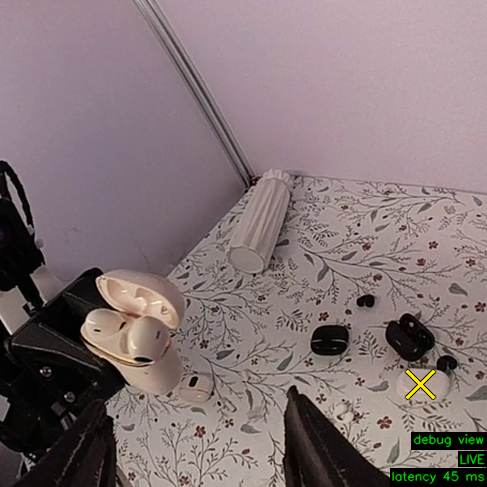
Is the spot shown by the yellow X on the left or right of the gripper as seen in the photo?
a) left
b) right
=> b
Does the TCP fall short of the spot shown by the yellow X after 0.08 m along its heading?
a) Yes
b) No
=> a
